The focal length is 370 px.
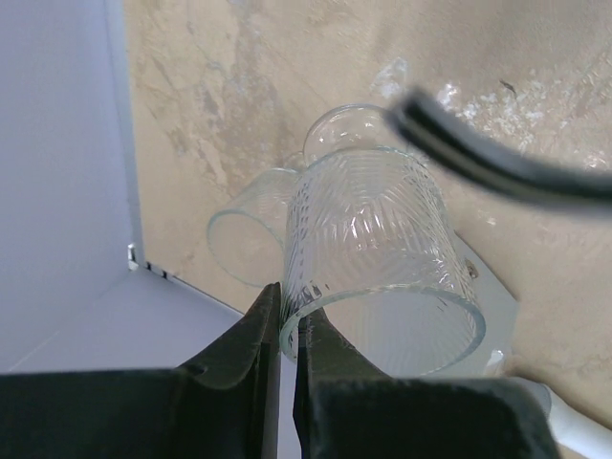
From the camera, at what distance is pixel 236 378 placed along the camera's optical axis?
6.5 centimetres

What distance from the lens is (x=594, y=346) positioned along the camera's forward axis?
12.78 inches

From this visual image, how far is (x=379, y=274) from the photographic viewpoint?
104 mm

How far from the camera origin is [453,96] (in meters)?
0.259

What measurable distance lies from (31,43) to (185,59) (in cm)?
12.5

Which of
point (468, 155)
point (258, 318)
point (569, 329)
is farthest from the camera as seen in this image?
point (569, 329)

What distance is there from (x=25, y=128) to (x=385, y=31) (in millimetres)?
325

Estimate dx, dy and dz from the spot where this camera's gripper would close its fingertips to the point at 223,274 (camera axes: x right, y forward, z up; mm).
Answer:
(-106, 332, -30)

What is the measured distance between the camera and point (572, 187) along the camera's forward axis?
26.1 centimetres

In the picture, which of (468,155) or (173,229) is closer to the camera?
(468,155)

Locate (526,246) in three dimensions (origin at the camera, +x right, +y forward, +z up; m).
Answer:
(0.173, 0.299, -0.011)

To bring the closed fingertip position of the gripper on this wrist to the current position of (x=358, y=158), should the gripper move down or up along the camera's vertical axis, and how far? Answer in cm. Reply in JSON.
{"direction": "up", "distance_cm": 5.3}

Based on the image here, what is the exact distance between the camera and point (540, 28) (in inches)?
8.66

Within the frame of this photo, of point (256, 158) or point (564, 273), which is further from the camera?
point (256, 158)

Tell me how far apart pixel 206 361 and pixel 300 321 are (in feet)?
0.113

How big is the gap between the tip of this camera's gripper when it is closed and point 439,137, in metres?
0.192

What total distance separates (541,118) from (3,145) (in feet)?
1.420

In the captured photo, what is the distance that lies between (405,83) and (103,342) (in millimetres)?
488

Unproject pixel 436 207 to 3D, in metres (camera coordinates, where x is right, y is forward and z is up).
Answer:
(0.045, 0.134, 0.009)

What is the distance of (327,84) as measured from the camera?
0.290 m

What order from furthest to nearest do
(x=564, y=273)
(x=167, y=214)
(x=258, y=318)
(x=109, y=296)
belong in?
(x=109, y=296) → (x=167, y=214) → (x=564, y=273) → (x=258, y=318)

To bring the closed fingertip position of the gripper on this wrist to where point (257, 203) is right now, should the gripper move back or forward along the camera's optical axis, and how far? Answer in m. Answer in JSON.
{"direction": "forward", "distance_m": 0.106}

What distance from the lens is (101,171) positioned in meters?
0.439

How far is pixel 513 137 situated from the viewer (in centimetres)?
25.8

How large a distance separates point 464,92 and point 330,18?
107mm

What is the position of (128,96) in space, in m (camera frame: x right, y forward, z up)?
(-0.188, 0.378, 0.140)
